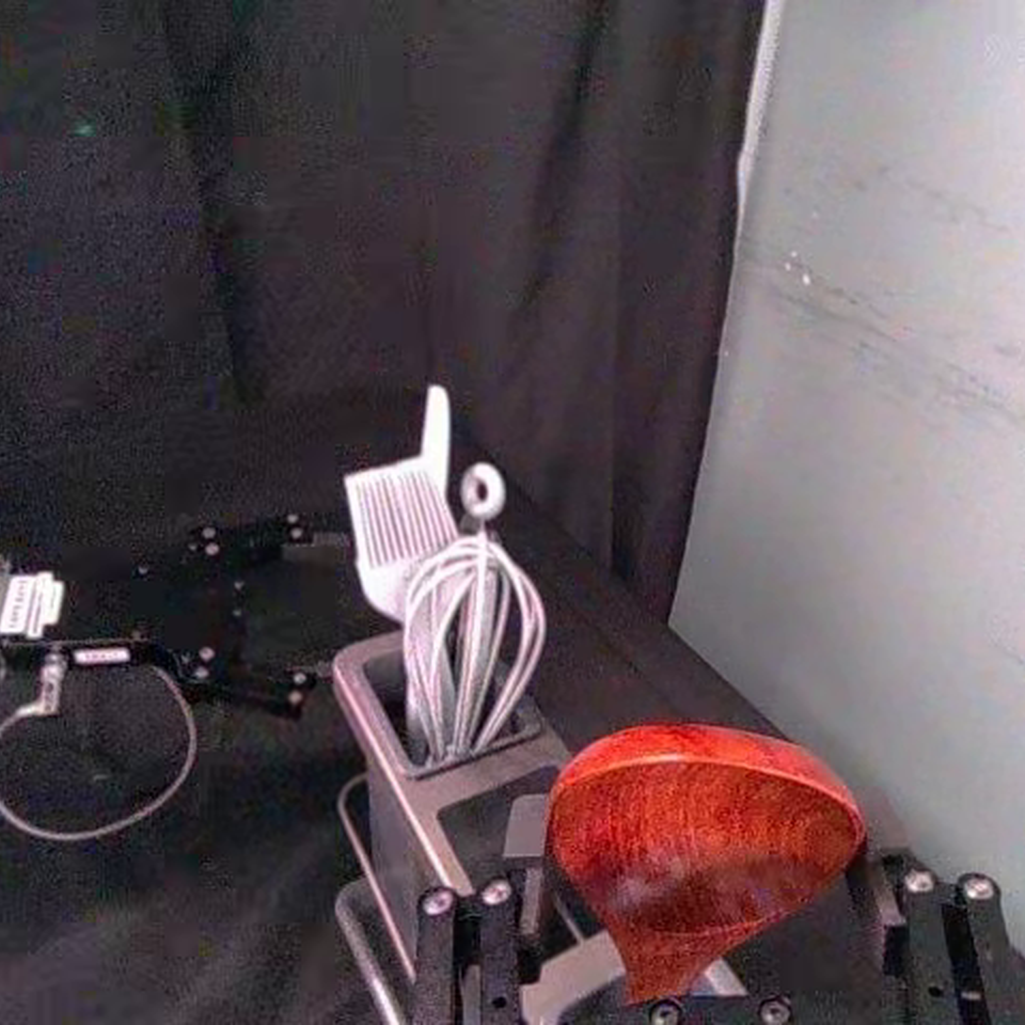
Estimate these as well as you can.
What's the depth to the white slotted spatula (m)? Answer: 0.29 metres, roughly.
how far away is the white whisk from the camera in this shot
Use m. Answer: 0.29 metres or so.
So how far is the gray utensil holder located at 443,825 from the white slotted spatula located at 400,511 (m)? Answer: They're about 0.10 metres apart.
